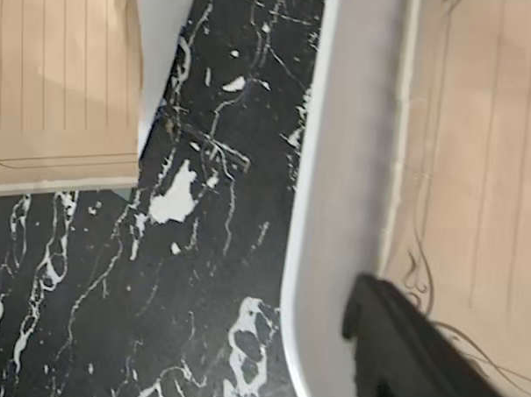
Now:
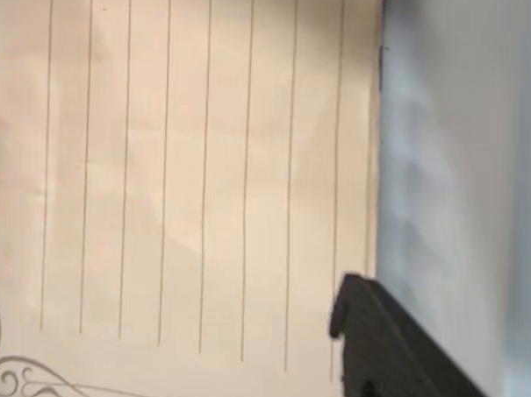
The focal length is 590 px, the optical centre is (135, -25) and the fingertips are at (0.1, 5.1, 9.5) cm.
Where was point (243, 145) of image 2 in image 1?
out of view
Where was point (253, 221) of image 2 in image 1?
out of view
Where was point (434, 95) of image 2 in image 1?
out of view
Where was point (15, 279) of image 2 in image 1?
[449, 259]
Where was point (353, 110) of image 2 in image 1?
out of view
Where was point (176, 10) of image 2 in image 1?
out of view
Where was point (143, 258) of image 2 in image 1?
out of view
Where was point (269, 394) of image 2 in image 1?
out of view
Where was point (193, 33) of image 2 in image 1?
out of view
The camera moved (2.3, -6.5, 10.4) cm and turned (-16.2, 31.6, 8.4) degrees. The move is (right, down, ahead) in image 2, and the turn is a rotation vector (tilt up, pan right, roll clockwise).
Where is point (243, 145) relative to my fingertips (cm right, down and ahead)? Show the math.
Match in image 1: out of view, so can't triangulate
Estimated depth ≈ 16.6 cm
Right of the camera ≈ 3.1 cm
Down from the camera ≈ 4.5 cm
From the fingertips = (right, down, depth) − fingertips = (3.1, 4.5, 16.6) − (0.1, 5.1, 9.5) = (3.0, -0.6, 7.1) cm
Between the fingers? no
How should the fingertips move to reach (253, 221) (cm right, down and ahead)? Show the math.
Match in image 1: out of view, so can't triangulate
Estimated depth ≈ 16.5 cm
Right of the camera ≈ 3.3 cm
Down from the camera ≈ 6.4 cm
From the fingertips = (right, down, depth) − fingertips = (3.3, 6.4, 16.5) − (0.1, 5.1, 9.5) = (3.2, 1.3, 7.0) cm
Between the fingers? no
